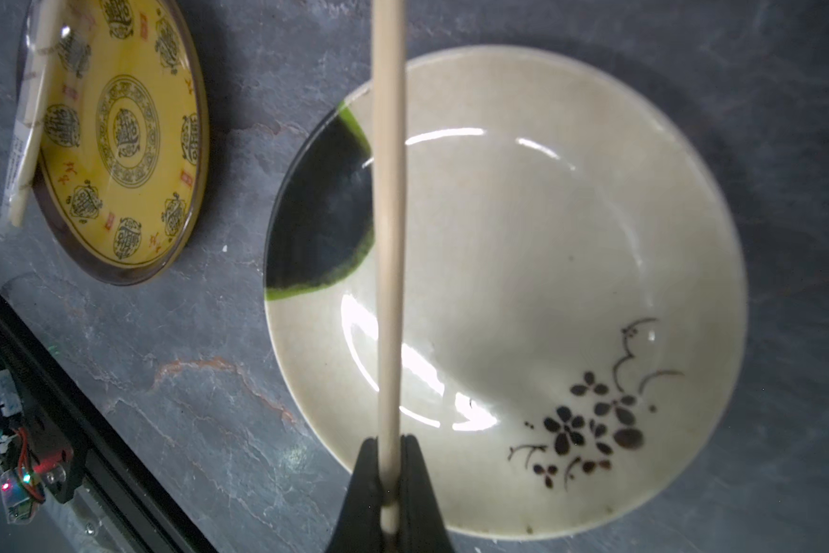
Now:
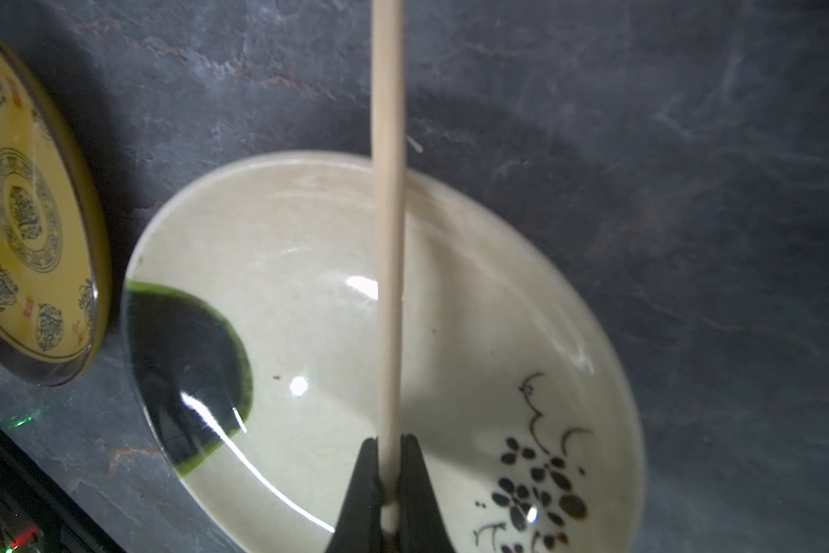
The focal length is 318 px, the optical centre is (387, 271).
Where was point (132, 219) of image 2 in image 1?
[228, 139]
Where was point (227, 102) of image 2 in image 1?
[336, 37]
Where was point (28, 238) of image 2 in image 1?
[124, 156]
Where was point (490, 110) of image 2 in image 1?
[564, 43]
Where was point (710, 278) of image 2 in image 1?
[737, 180]
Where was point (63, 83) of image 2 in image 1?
[187, 20]
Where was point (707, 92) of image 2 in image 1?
[741, 29]
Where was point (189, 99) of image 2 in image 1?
[302, 34]
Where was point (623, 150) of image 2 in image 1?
[671, 75]
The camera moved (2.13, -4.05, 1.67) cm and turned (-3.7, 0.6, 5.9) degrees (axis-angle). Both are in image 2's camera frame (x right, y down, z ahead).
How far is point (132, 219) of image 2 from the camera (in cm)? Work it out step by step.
Same point in image 1: (228, 139)
Lens distortion: small, but non-square pixels can throw off triangulation
Estimated depth ≈ 13.2 cm
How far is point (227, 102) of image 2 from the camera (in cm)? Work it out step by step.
Same point in image 1: (336, 37)
Lens distortion: small, but non-square pixels can throw off triangulation
Estimated depth ≈ 10.3 cm
